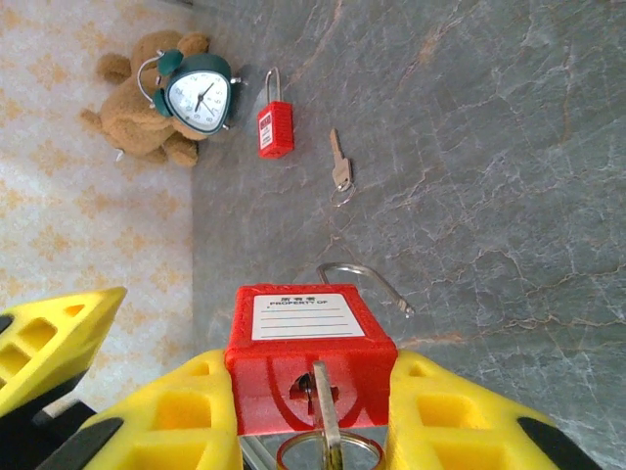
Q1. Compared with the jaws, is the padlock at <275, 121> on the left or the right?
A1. left

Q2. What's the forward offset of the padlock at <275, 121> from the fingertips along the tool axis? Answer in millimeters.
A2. 296

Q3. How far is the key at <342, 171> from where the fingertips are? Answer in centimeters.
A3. 21.7

